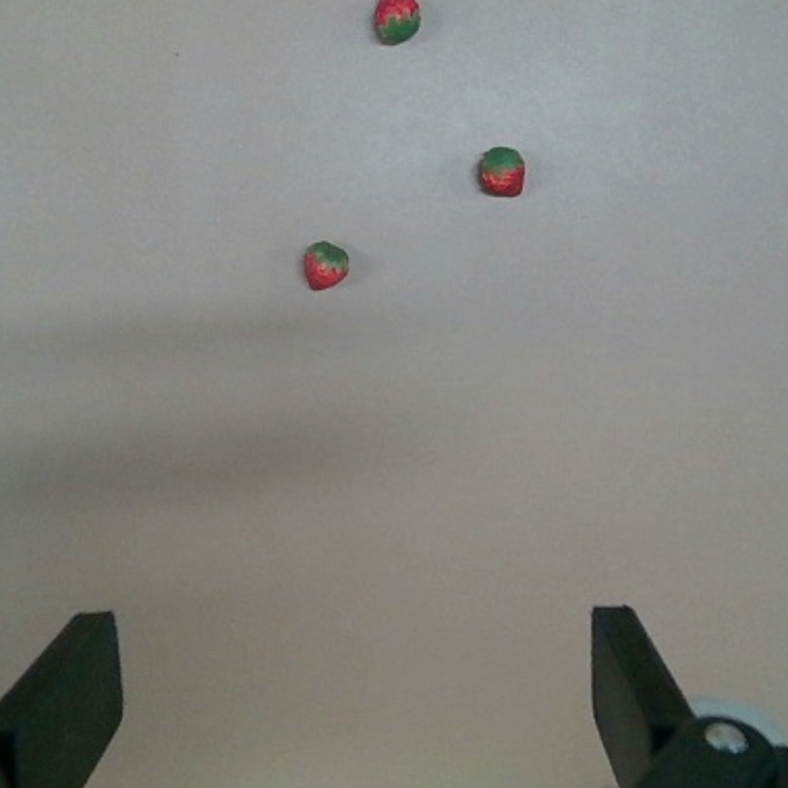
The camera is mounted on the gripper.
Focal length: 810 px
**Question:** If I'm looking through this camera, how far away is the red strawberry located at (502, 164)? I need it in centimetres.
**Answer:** 56.6

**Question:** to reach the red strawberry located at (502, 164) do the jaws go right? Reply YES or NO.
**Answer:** YES

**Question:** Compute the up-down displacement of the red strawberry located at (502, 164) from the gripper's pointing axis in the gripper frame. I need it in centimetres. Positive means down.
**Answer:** -12.8

